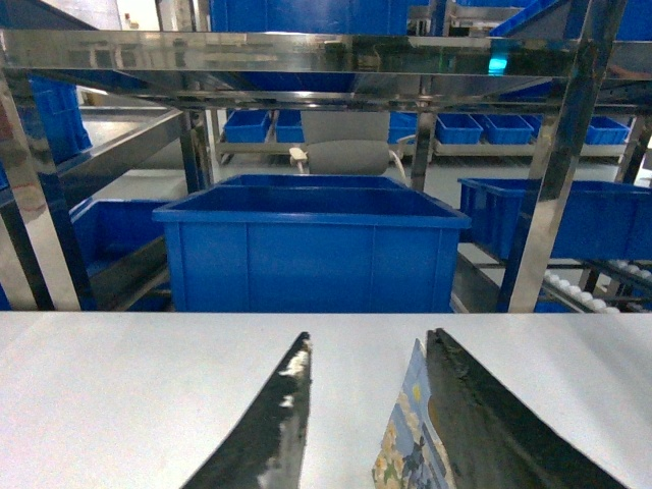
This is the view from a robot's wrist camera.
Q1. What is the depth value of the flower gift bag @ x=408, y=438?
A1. It's 30.4 centimetres away.

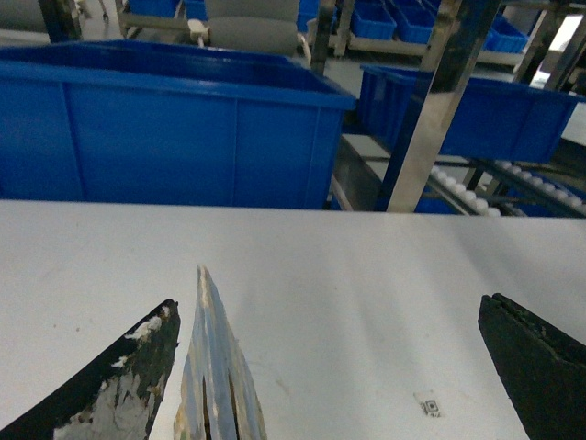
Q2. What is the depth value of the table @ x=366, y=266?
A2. It's 38.7 centimetres away.

